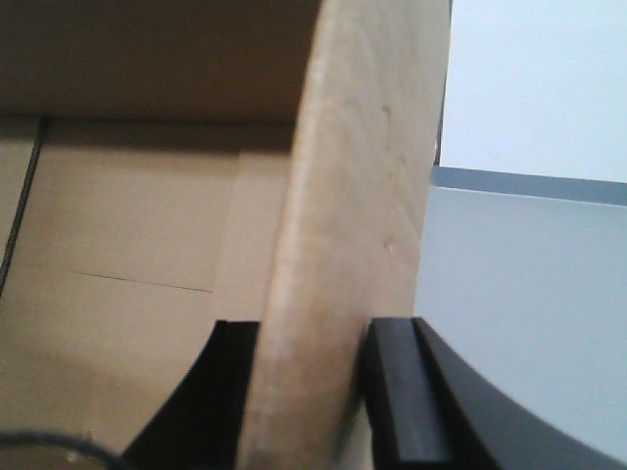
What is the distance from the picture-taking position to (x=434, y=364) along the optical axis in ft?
0.293

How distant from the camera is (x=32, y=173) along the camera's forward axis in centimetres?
44.0

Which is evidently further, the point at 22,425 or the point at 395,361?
the point at 22,425

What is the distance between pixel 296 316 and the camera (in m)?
0.080

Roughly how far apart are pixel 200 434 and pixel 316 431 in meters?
0.019

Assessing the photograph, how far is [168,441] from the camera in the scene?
0.075 metres

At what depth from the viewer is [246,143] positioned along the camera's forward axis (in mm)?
379

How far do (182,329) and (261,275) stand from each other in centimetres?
7.1

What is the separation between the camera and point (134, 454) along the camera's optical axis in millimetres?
71

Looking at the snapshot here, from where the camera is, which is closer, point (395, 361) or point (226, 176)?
point (395, 361)

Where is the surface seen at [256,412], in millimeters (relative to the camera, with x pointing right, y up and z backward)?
(-9, -30, -75)

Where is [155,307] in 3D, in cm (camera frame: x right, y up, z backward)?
(-11.7, -6.7, -36.6)

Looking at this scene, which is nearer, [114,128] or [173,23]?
[173,23]

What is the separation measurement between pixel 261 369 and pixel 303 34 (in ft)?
0.750

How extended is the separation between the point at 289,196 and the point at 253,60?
225 mm

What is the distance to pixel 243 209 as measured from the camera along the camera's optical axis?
365 mm

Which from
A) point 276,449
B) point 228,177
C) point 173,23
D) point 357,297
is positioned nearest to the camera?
point 276,449

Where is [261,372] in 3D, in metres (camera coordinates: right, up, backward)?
(-0.008, -0.024, -0.076)

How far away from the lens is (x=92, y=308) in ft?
1.261

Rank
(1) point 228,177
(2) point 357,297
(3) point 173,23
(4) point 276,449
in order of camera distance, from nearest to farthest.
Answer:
(4) point 276,449 < (2) point 357,297 < (3) point 173,23 < (1) point 228,177

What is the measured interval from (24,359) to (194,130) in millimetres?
228

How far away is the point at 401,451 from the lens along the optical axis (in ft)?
0.239
